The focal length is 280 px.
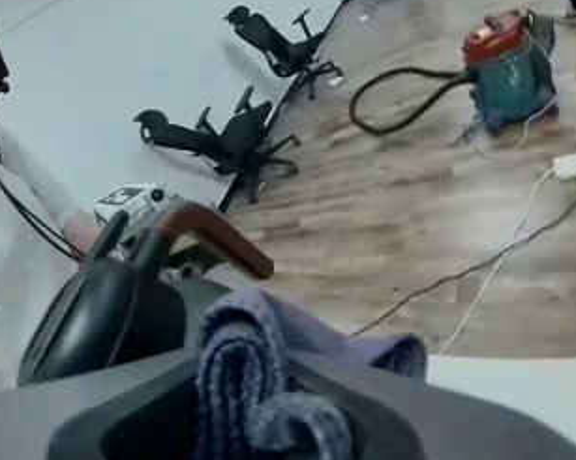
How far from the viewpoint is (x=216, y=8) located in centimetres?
245.4

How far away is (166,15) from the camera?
6.629 feet

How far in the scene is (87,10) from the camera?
4.810ft

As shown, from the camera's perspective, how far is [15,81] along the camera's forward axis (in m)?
1.168

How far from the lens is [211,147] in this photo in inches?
86.72

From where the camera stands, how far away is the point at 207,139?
2171 mm

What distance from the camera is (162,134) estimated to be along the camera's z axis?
191.3cm

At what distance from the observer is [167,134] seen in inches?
76.23
